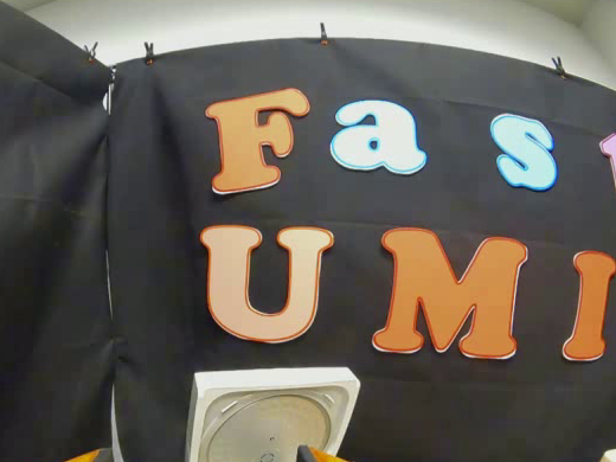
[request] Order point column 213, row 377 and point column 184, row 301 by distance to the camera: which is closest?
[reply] point column 213, row 377
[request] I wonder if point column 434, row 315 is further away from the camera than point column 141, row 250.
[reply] no
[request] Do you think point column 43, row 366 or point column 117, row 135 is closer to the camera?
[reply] point column 43, row 366
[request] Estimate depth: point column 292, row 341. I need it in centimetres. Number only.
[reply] 86.8
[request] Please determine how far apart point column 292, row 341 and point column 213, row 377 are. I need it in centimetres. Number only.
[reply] 48.9
